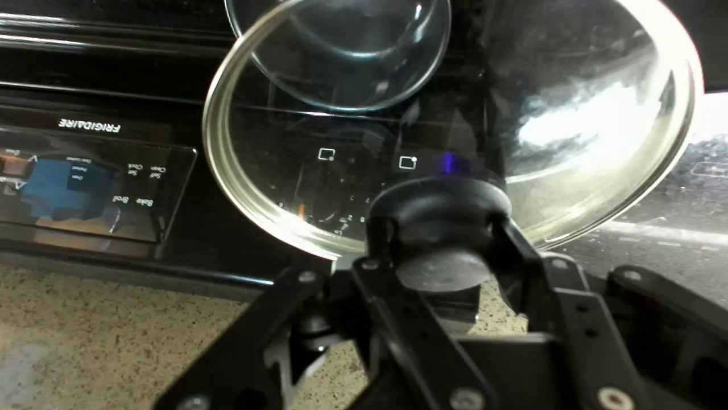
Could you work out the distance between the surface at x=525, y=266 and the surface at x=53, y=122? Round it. 46 cm
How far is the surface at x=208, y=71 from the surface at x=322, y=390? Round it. 39 cm
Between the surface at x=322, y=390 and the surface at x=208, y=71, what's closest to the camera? the surface at x=322, y=390
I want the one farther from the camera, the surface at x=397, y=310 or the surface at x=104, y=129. the surface at x=104, y=129
